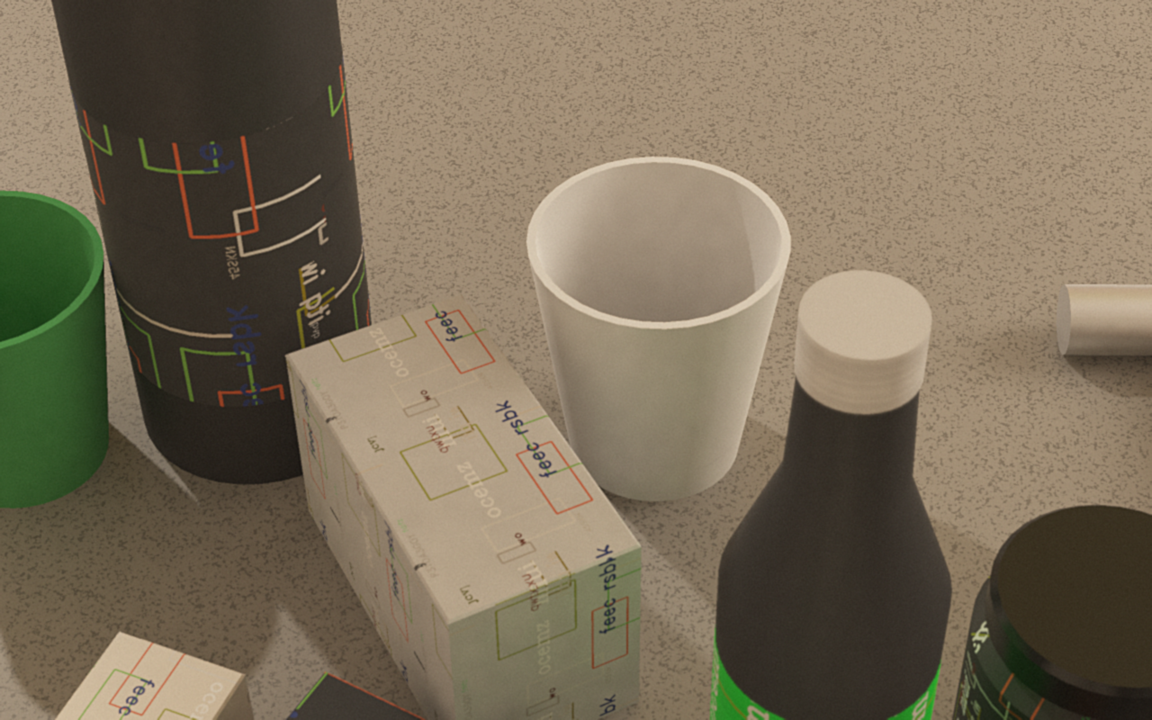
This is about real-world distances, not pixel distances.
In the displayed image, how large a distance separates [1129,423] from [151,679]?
0.364m

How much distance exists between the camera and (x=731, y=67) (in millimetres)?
933

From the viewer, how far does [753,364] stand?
711 mm

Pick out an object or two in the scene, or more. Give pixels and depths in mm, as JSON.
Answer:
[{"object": "bottle", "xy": [840, 529], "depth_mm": 501}]

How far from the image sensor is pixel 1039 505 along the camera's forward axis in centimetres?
74.1

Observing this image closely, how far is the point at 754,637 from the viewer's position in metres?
0.523

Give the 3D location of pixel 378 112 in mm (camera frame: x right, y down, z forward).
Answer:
(-86, -108, 911)

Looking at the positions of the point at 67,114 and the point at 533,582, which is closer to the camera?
the point at 533,582

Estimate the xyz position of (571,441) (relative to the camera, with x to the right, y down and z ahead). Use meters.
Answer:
(-0.001, 0.029, 0.750)

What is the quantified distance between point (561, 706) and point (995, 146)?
1.165 ft

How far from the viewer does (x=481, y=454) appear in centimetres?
65.5

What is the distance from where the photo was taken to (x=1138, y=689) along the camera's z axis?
1.823ft

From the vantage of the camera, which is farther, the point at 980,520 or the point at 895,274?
the point at 895,274

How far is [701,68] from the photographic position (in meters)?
0.932

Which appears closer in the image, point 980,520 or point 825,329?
point 825,329

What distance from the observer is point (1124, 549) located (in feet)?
1.938

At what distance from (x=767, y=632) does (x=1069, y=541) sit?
0.390ft

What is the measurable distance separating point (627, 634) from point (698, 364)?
0.094 metres
